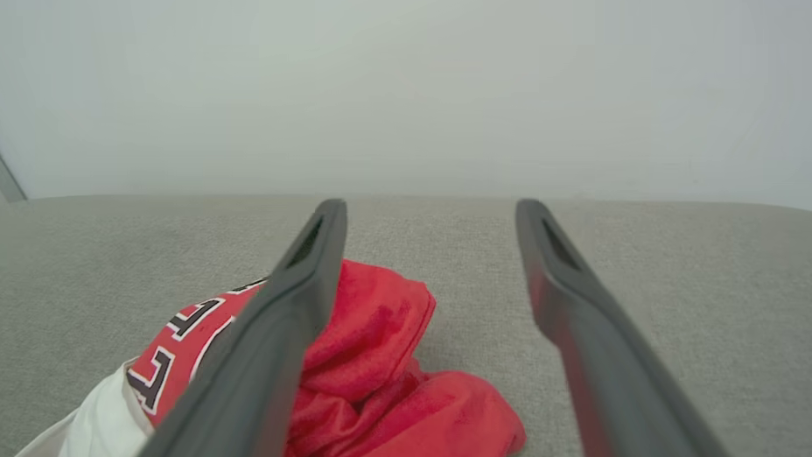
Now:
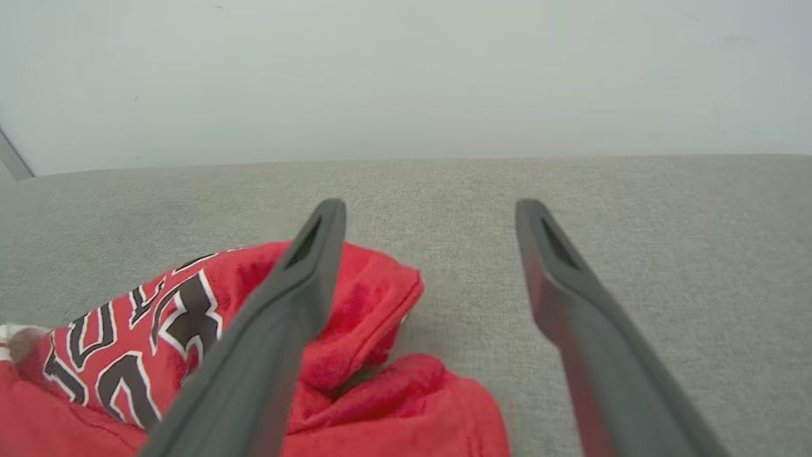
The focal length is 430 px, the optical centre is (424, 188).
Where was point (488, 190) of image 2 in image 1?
[473, 229]
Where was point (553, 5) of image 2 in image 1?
[537, 59]
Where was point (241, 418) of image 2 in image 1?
on the gripper
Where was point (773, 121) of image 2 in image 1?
[741, 171]
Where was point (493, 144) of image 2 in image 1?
[479, 184]
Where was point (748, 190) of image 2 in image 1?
[712, 237]
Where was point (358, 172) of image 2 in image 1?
[350, 208]
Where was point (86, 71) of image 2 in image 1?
[89, 98]
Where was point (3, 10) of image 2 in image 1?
[13, 37]
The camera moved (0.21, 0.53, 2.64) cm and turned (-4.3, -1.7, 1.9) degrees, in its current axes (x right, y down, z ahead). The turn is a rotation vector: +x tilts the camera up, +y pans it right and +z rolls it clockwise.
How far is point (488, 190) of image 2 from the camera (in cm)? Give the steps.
Match in image 1: (473, 229)
Lens distortion: small
Corrected for the turn = (473, 229) rotated by (4.3, 1.7, -1.9) degrees = (487, 195)
Shift in y = 195 - 190 = 5 px, too small to triangulate
Estimated depth: about 39.5 cm
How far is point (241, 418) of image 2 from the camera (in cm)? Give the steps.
Match in image 1: it moves with the camera, so can't triangulate
Estimated depth: about 6.1 cm
